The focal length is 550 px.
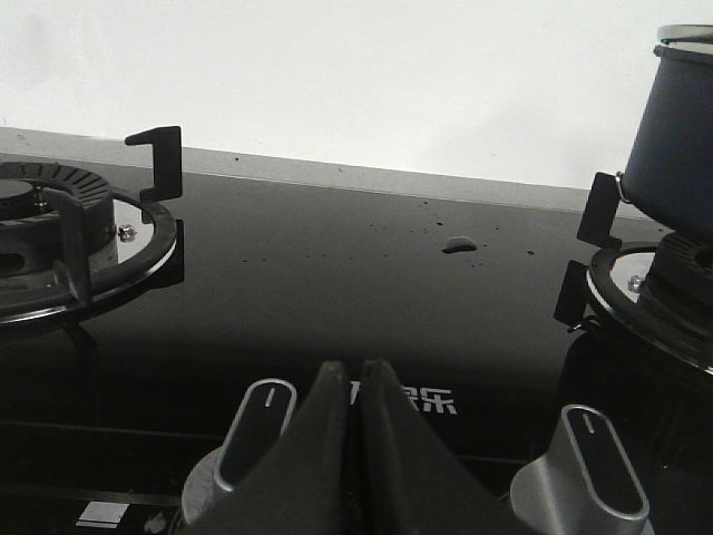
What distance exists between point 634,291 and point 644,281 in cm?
1.3

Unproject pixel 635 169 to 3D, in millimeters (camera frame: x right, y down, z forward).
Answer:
(160, -43, 319)

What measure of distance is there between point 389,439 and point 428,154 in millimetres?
500

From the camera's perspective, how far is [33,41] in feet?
1.690

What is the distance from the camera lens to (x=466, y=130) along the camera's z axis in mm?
552

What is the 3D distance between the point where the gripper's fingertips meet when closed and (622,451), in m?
0.088

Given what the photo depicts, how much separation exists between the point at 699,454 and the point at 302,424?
8.42 inches

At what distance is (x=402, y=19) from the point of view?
20.02 inches

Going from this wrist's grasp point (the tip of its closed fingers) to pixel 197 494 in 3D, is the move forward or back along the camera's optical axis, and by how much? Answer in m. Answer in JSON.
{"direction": "forward", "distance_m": 0.035}

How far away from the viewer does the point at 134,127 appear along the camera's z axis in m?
0.549

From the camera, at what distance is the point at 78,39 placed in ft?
1.686

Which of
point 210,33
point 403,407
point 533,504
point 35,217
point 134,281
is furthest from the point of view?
point 210,33

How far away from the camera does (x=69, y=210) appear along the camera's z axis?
0.252 metres

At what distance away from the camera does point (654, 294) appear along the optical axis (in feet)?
1.066

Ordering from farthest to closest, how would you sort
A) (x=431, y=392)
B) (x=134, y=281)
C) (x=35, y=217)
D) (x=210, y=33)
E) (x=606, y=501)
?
(x=210, y=33)
(x=134, y=281)
(x=35, y=217)
(x=431, y=392)
(x=606, y=501)

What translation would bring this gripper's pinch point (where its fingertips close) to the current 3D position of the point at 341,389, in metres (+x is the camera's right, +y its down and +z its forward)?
(-0.002, -0.007, -0.019)

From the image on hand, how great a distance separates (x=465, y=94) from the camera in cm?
53.7

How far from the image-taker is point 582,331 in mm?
308

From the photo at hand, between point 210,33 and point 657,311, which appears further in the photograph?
point 210,33

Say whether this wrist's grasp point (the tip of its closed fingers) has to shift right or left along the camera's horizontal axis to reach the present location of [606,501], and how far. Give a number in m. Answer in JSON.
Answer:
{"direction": "right", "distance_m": 0.063}

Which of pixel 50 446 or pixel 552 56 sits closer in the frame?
pixel 50 446

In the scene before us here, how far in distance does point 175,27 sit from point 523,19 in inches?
12.58

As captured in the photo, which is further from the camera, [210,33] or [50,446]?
[210,33]

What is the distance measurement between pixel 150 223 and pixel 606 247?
31.0 centimetres

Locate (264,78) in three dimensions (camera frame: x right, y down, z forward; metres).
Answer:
(-0.089, -0.160, 0.529)

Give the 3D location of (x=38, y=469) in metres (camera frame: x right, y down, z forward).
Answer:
(-0.108, 0.076, 0.188)

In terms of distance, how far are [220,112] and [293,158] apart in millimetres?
84
